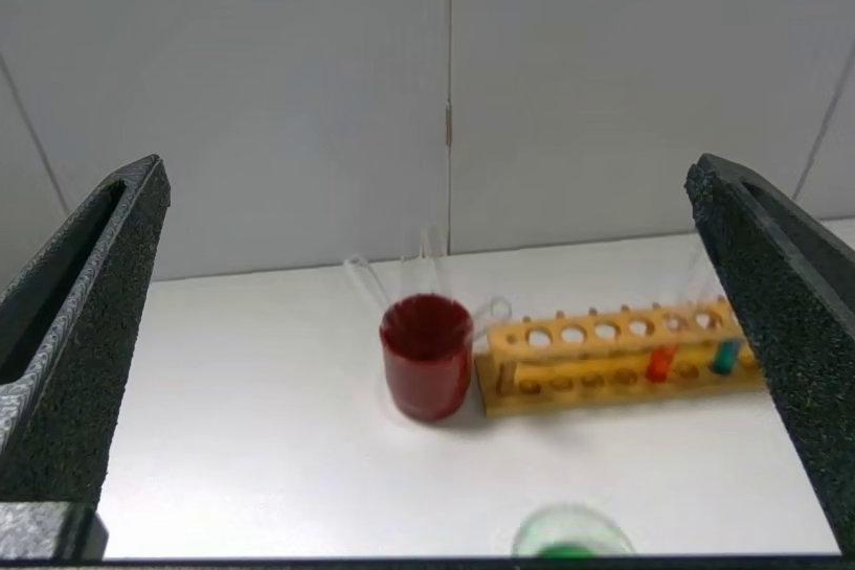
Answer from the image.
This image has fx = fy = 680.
Prompt: Wider than 20 cm? I mean the dark red cup.
A. Yes B. No
Response: B

Prompt: Along its longest axis, how long is the dark red cup?
A. 5.4 cm B. 11.2 cm
Response: B

